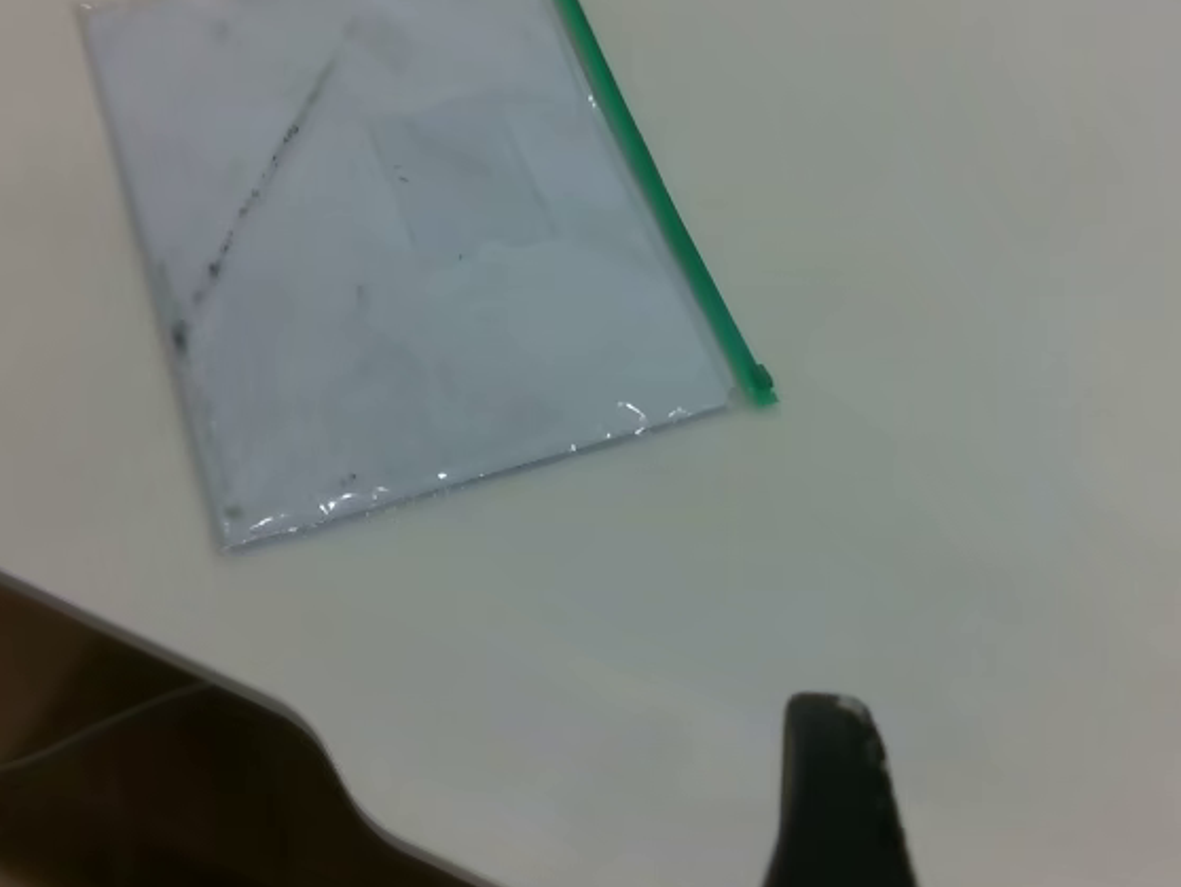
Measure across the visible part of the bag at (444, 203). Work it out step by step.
True size ≈ 22.6 cm
Edges: (148, 283), (626, 154)
Size in the image = √((626 - 148)² + (283 - 154)²) = 495 px
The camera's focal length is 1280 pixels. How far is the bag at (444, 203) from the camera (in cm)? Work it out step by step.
Distance from the camera = focal length · true size / size in the image = 1280 · 22.6 / 495 = 58.4 cm
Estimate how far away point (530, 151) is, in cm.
61.5
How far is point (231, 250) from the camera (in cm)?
57.0
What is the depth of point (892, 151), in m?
0.64
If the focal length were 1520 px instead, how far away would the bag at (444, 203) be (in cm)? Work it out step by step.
Distance from the camera = focal length · true size / size in the image = 1520 · 22.6 / 495 = 69.4 cm
